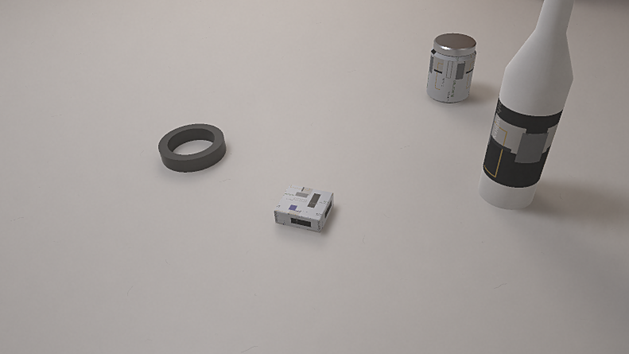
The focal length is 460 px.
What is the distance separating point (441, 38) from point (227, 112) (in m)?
0.417

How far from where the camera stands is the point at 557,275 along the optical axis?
0.535m

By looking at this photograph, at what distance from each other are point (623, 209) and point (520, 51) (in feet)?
0.913

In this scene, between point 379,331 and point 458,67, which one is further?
point 458,67

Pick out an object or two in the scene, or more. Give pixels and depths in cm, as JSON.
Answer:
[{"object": "box", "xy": [304, 208], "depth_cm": 61.6}, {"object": "bottle", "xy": [529, 106], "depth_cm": 52.8}, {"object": "jar", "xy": [451, 68], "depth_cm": 80.7}]

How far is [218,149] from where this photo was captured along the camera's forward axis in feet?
2.422

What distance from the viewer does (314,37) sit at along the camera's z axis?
1.130 meters

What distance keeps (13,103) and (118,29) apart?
390mm

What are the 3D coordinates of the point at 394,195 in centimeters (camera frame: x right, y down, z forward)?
(11.6, 2.7, 66.2)

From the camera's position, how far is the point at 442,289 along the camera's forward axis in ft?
1.737

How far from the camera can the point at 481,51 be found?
1027 mm

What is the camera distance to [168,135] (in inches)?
30.38

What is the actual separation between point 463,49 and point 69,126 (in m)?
0.722

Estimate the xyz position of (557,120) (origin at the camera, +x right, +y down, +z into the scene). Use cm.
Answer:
(29.2, -6.8, 54.5)

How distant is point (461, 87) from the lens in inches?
32.71

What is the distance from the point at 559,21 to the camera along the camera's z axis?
48.5 cm
